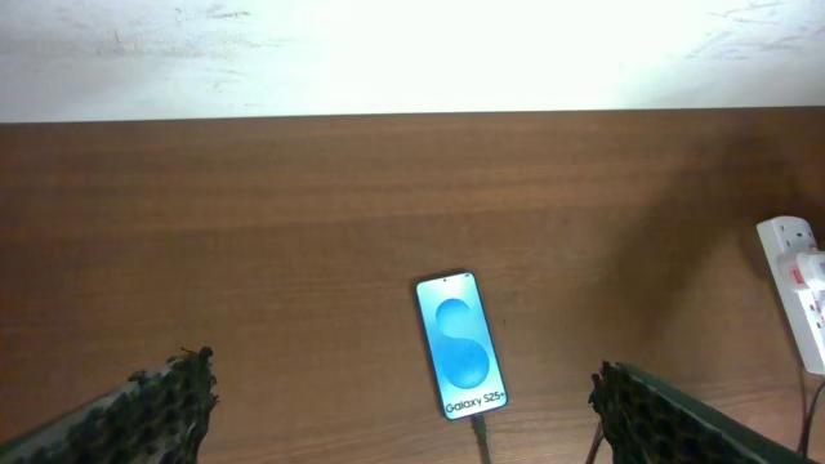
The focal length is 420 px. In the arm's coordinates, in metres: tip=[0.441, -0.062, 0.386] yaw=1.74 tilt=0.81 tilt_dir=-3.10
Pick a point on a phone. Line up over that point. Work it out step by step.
Phone: at (459, 340)
Going straight down, the gripper lands at: (366, 381)
Gap right in the image ≈ 0.105 m
Gap up in the image ≈ 0.045 m
Image right, in the arm's axes = (cos(yaw), sin(yaw)) = (cos(1.74), sin(1.74)) = (-0.168, 0.986)
Image up, in the arm's axes = (-sin(yaw), cos(yaw)) = (-0.986, -0.168)
Move = gap right * image right + gap up * image up = 0.105 * (-0.168, 0.986) + 0.045 * (-0.986, -0.168) = (-0.062, 0.096) m
Target = tip + move = (0.441, -0.062) + (-0.062, 0.096) = (0.379, 0.034) m
Length of the move = sqrt((-0.062)^2 + 0.096^2) = 0.114 m
Lined up already (within 0.02 m)? 0.114 >= 0.02, so no
